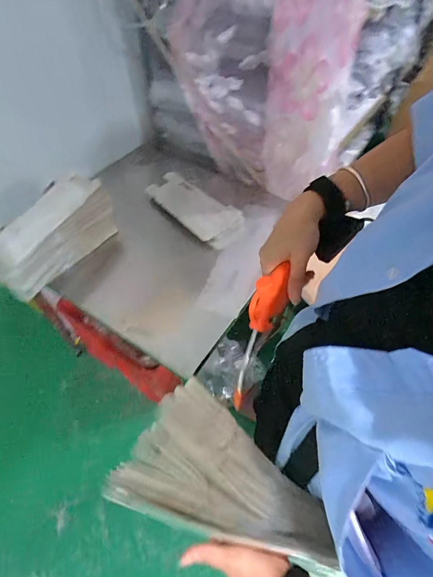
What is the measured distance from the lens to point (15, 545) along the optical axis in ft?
3.40

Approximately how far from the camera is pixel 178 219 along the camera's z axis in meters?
0.94

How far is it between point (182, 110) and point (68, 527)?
1415 millimetres

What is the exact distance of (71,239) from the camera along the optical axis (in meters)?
0.87

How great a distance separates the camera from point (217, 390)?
1182 mm

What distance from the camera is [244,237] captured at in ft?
3.08

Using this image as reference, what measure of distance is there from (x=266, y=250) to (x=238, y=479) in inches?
11.05

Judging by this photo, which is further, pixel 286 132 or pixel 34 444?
pixel 34 444

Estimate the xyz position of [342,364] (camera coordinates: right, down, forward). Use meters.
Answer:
(0.087, 0.053, 0.228)

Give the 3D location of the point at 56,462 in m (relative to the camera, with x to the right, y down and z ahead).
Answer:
(-0.578, 0.632, 1.191)

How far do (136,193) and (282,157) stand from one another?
44.1 cm

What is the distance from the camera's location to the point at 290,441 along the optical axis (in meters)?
0.39

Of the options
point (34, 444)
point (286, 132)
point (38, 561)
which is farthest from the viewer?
point (34, 444)

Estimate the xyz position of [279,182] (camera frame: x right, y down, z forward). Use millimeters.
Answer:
(191, -320, 988)

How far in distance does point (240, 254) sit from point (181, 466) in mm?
609

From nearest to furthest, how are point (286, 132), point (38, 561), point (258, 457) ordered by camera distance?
1. point (258, 457)
2. point (286, 132)
3. point (38, 561)

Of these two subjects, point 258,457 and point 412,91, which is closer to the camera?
point 258,457

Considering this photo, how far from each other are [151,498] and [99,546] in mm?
972

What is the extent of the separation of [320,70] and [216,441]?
77.1 cm

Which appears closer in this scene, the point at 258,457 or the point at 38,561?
the point at 258,457

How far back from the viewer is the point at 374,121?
1.98 m

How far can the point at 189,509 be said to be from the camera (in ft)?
1.18

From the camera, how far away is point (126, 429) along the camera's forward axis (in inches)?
51.56
